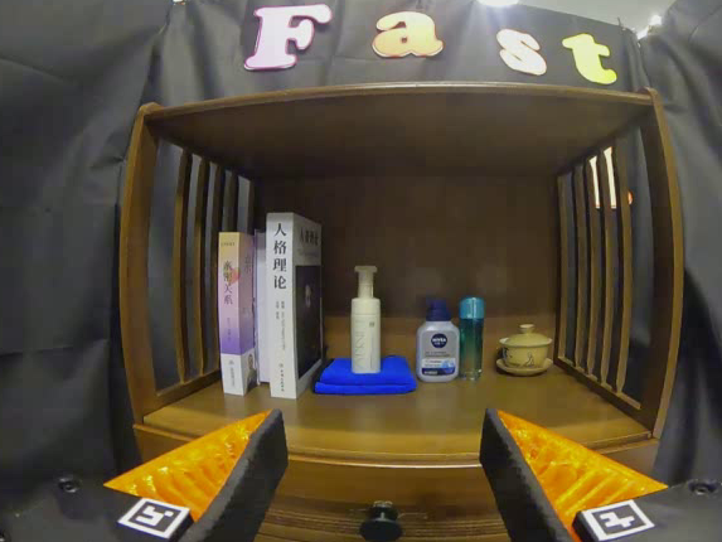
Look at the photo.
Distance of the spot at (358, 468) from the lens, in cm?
About 32.2 cm from the camera.
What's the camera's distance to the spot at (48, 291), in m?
It's roughly 0.749 m from the lens.
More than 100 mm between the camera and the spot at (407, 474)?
yes
